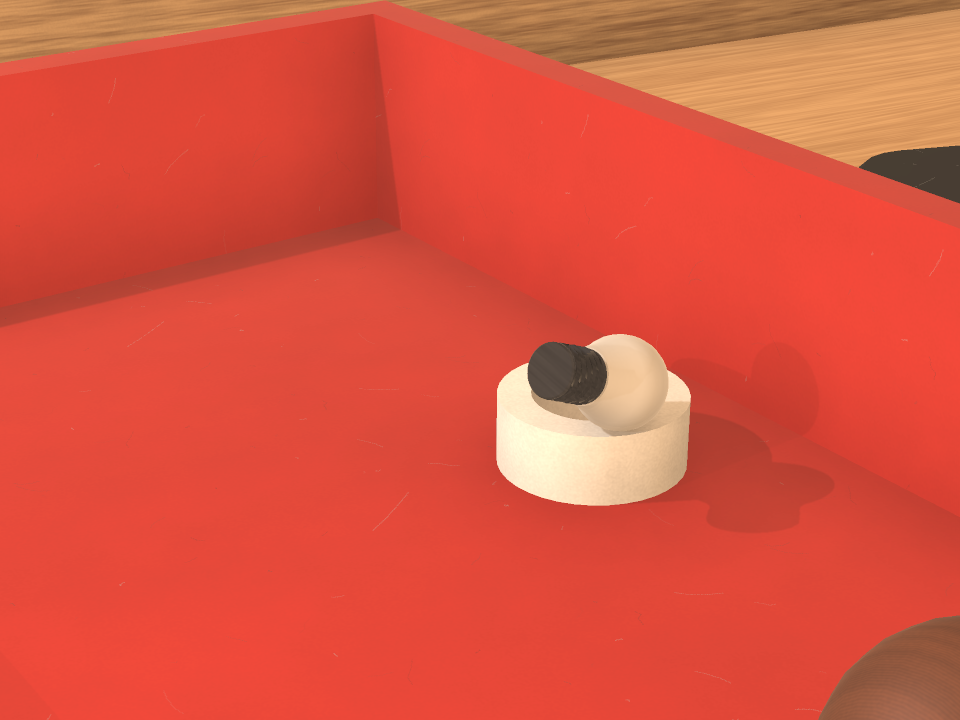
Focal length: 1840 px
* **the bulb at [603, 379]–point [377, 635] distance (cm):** 8.1
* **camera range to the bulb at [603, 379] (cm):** 43.1
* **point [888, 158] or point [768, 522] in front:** point [768, 522]
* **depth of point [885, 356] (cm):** 45.9
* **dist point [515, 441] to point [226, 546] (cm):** 7.7
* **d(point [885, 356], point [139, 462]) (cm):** 19.1
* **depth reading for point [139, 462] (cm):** 47.6
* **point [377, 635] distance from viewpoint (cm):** 40.2
